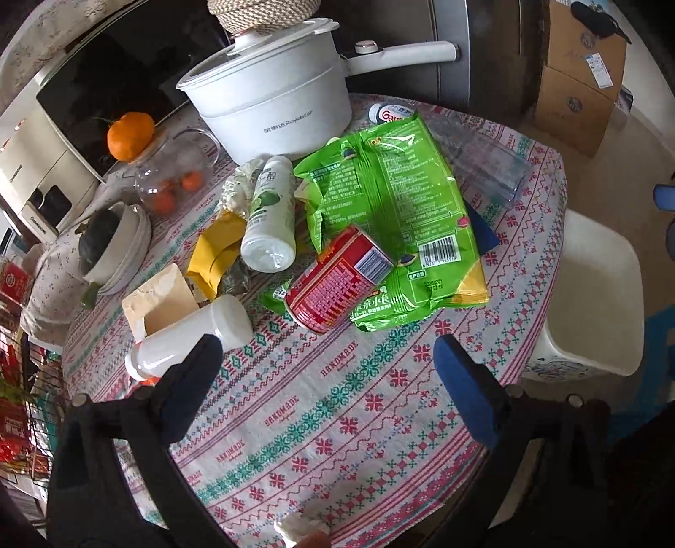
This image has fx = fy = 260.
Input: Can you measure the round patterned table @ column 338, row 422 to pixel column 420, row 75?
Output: 58.7 cm
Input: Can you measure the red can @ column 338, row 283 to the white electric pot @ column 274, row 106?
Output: 22.1 cm
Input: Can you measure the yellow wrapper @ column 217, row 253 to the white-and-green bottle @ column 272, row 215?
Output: 6.0 cm
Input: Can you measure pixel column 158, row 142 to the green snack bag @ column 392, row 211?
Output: 34.1 cm
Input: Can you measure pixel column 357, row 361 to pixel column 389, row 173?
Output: 16.7 cm
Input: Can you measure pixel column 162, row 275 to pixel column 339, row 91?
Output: 33.1 cm
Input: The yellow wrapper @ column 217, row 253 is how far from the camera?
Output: 21.5 cm
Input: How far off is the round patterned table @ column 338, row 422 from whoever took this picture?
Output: 18.2 cm
